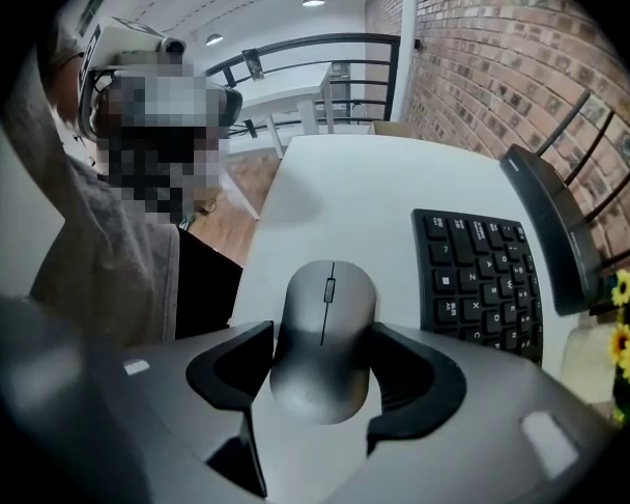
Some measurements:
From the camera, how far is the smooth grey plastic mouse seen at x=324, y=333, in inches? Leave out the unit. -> 3.3
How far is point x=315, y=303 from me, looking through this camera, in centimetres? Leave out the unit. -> 9.2
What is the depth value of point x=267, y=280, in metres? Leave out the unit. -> 0.125
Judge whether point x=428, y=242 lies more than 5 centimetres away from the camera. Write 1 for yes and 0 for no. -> 1
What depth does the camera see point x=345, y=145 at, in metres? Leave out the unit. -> 0.179
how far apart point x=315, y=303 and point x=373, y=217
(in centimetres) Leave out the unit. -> 9.0
